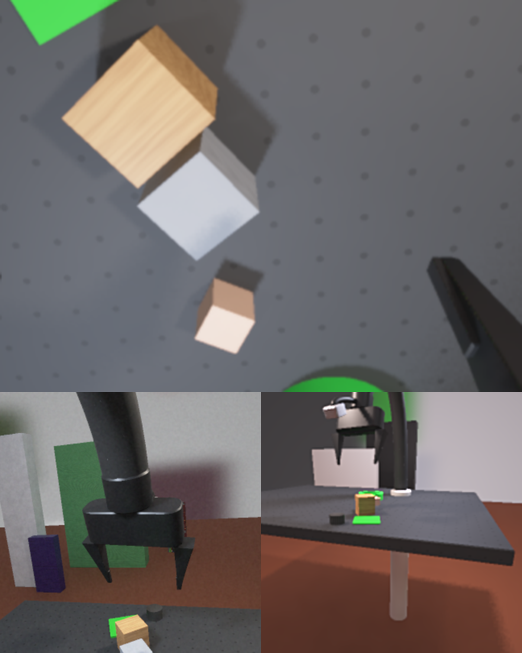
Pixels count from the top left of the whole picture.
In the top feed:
Tell me if the block at [145, 108] is nearer to the camera than 9in. Answer: yes
I'd like to know the distance between the cube at [200, 194] and the block at [145, 108]. (Unit: inches) Number only. Answer: 2.0
With the cube at [200, 194] as zero, what's the depth of pixel [26, 318]? (Unit: inches) Number only. Answer: 2.9
Tell me how far it is between pixel [59, 110] and pixel [268, 104]. (Unit: inches) Number only. Answer: 4.2
Compute the depth difference, pixel [316, 213] minus pixel [334, 5]. (Unit: inches) Number only. Answer: 1.9
